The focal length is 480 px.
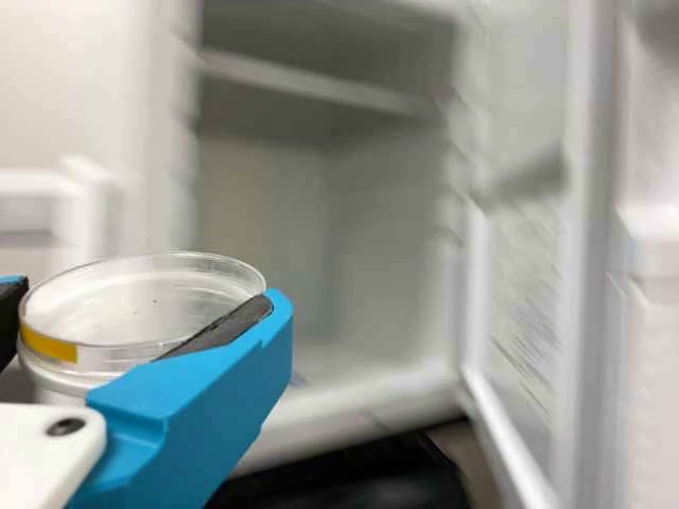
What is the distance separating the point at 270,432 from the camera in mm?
331

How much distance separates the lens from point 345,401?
0.360 metres

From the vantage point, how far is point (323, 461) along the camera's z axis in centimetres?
37.7

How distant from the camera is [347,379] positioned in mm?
395

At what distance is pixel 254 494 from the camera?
337 mm

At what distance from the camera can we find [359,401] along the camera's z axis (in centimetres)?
36.4

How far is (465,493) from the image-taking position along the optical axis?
35.3 cm

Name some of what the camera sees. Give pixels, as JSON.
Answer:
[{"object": "petri dish", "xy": [137, 308]}]

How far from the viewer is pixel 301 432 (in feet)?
1.115
